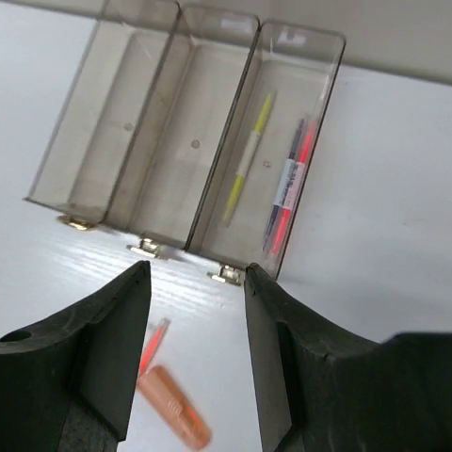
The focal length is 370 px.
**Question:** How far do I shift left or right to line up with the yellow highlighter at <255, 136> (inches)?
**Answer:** Right by 2.0 in

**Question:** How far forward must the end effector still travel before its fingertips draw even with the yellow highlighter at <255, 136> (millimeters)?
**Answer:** 232 mm

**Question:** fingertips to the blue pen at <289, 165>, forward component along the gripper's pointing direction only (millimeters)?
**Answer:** 201 mm

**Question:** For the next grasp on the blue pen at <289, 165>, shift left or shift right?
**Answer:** Right

